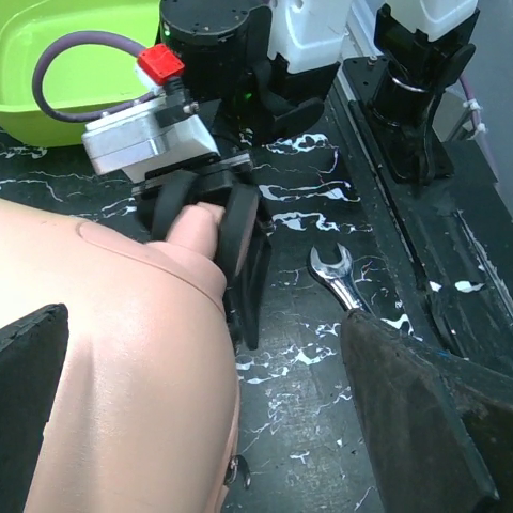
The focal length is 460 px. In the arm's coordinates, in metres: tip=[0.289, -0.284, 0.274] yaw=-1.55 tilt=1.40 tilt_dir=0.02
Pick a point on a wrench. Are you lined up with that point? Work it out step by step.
Wrench: at (332, 275)
Going straight down, the gripper lands at: (194, 443)
Offset right in the picture: about 0.129 m
Offset up in the picture: about 0.150 m
Picture right, in the arm's axes = (cos(yaw), sin(yaw)) = (cos(-1.55), sin(-1.55)) = (0.021, -1.000)
Picture up, in the arm's axes = (-sin(yaw), cos(yaw)) = (1.000, 0.021)
Move = offset right * picture right + offset up * picture up = 0.129 * (0.021, -1.000) + 0.150 * (1.000, 0.021) = (0.153, -0.126) m
New position = tip + move = (0.289, -0.284) + (0.153, -0.126) = (0.442, -0.410) m
Distance to move = sqrt(0.153^2 + (-0.126)^2) = 0.198 m
Lined up (within 0.02 m)? 0.198 >= 0.02, so no
